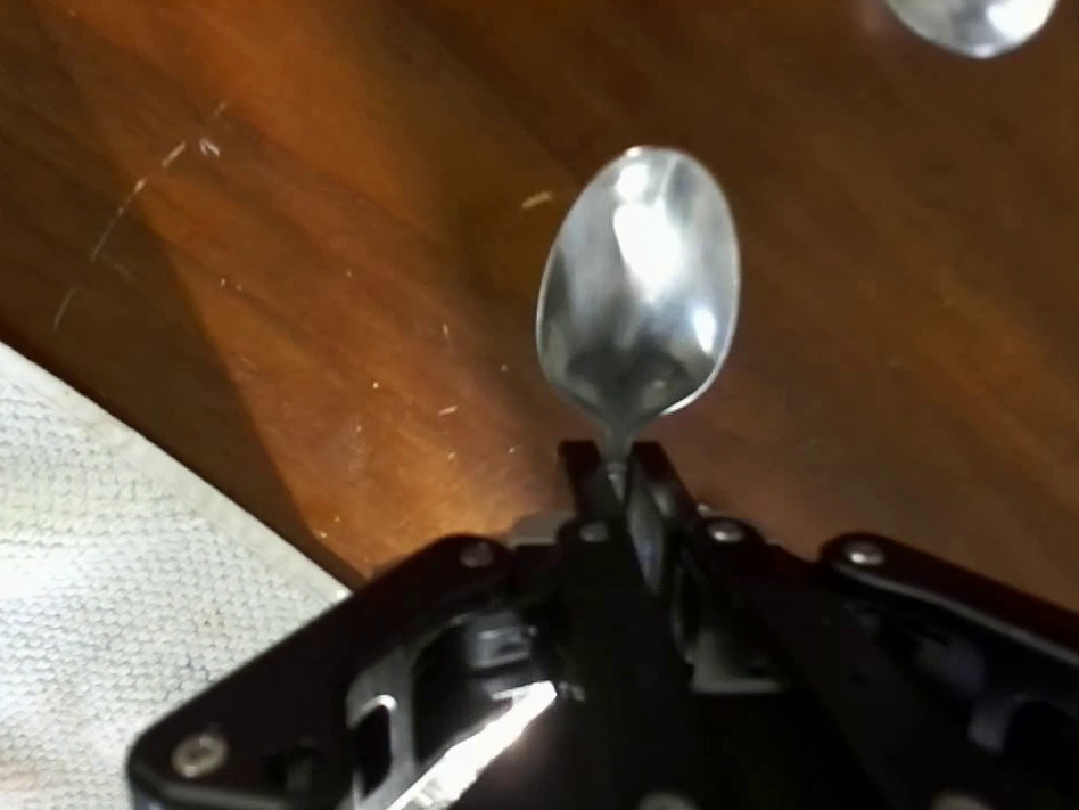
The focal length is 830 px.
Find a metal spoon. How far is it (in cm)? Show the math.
Position in the image: (642, 276)
Edge pixels: (547, 375), (729, 210)
Span in the image = √((729 − 547)² + (375 − 210)²) = 246 px
Physical span ≈ 4.4 cm
Depth = focal length × physical span ÷ span in the image = 830 × 4.4 ÷ 246 = 14.8 cm
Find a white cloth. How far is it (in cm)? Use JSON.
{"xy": [5, 583], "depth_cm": 24.2}
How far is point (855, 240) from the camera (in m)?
0.196
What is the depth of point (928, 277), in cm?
19.9
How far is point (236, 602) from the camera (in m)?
0.246
